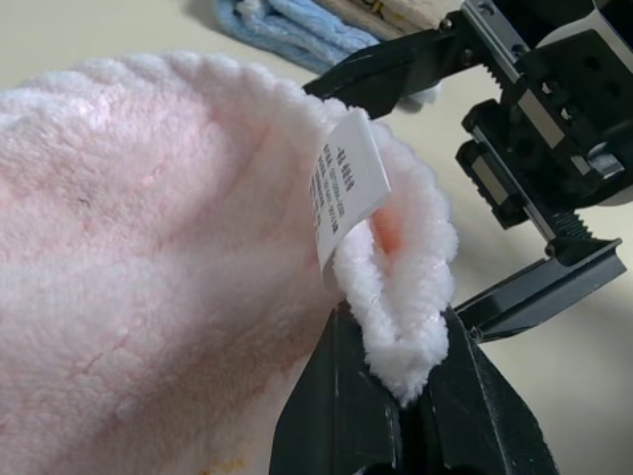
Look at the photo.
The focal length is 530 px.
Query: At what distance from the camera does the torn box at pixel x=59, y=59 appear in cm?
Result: Not in frame.
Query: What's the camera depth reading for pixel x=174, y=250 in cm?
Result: Approx. 11.1 cm.
